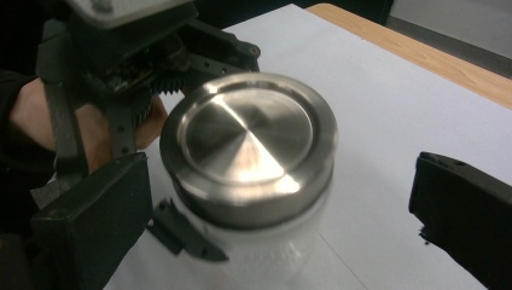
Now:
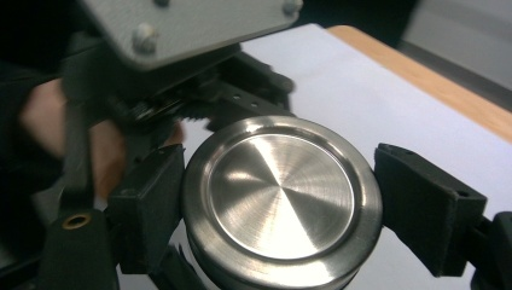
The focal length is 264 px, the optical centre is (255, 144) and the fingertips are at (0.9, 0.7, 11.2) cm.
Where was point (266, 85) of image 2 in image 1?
[233, 52]
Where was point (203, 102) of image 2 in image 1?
[174, 72]
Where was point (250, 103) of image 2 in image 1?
[220, 70]
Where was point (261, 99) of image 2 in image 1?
[230, 66]
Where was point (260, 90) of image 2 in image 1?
[229, 58]
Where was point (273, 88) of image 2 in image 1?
[241, 55]
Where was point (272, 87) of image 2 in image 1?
[239, 54]
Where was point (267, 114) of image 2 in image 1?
[233, 73]
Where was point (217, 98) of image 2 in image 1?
[187, 67]
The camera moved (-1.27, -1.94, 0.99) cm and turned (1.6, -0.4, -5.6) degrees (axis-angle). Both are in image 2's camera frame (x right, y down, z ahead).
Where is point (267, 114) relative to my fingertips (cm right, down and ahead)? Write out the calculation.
In image 1: (233, 73)
Lens distortion: small
Without the rotation = (233, 73) rotated by (-1.6, 0.4, 5.6) degrees = (242, 79)
Parallax in y = 79 - 114 = -35 px
Pixels from centre = 79 - 144 = -65 px
Depth = (focal length * move down - pixels from centre * move ahead) / parallax = (264 * (-1.94) - (-65) * 0.99) / (-35) = (-512.16 - (-64.35)) / (-35) = -447.81 / (-35) = 12.8 cm
Right of the camera = (x - centre x) * depth / focal length = (267 - 255) * 12.8 / 264 = 0.6 cm
Down from the camera = (y - centre y) * depth / focal length = (114 - 144) * 12.8 / 264 = -1.5 cm
From the fingertips = (right, down, depth) - fingertips = (0.6, -1.5, 12.8) - (0.9, 0.7, 11.2) = (-0.3, -2.2, 1.6) cm
Would closing now pinch that exact spot? no
